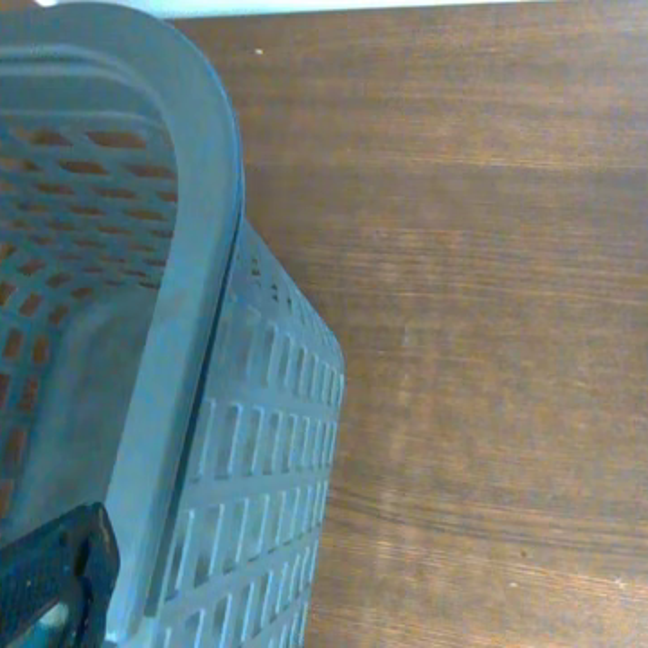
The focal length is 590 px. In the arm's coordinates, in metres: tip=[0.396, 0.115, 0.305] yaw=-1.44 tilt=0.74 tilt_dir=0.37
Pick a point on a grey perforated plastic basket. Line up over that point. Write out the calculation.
Grey perforated plastic basket: pixel (87, 353)
Going straight down, the gripper lands at: (504, 492)
Error right in the picture ≈ -0.315 m
Error up in the picture ≈ 0.099 m
Picture right, in the arm's axes = (cos(yaw), sin(yaw)) = (cos(-1.44), sin(-1.44)) = (0.130, -0.991)
Picture up, in the arm's axes = (-sin(yaw), cos(yaw)) = (0.991, 0.130)
Move = error right × picture right + error up × picture up = -0.315 × (0.130, -0.991) + 0.099 × (0.991, 0.130) = (0.057, 0.325) m
New position = tip + move = (0.396, 0.115) + (0.057, 0.325) = (0.453, 0.440) m
Distance to move = √(0.057² + 0.325²) = 0.330 m
Already lined up (within 0.02 m)? 0.330 ≥ 0.02, so no
